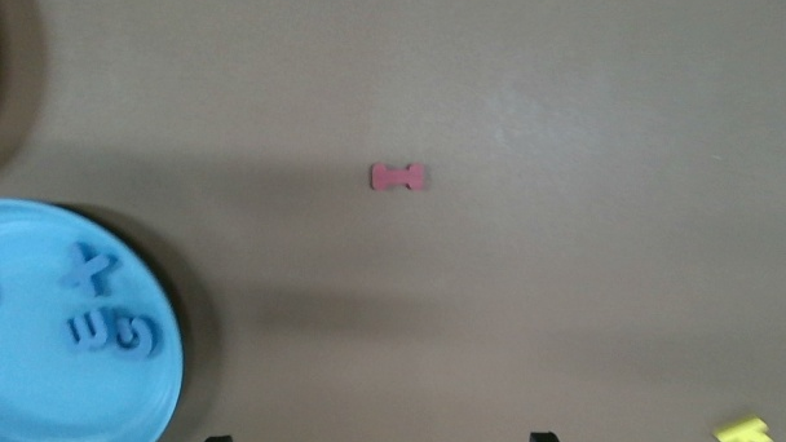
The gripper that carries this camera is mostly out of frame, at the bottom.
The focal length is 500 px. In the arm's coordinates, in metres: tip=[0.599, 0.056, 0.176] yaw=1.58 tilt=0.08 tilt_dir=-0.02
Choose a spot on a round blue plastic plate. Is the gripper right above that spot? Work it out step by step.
Round blue plastic plate: pixel (91, 335)
Spot straight below the gripper: (398, 295)
Offset right in the image: about -0.204 m
Offset up in the image: about -0.021 m
Image right, in the arm's axes = (cos(yaw), sin(yaw)) = (cos(1.58), sin(1.58)) = (-0.009, 1.000)
Image up, in the arm's axes = (-sin(yaw), cos(yaw)) = (-1.000, -0.009)
Move = offset right * image right + offset up * image up = -0.204 * (-0.009, 1.000) + (-0.021) * (-1.000, -0.009) = (0.023, -0.204) m
Goal = tip + move = (0.599, 0.056) + (0.023, -0.204) = (0.622, -0.148) m
Distance to move = sqrt(0.023^2 + (-0.204)^2) = 0.205 m
Lined up (within 0.02 m)? 0.205 >= 0.02, so no
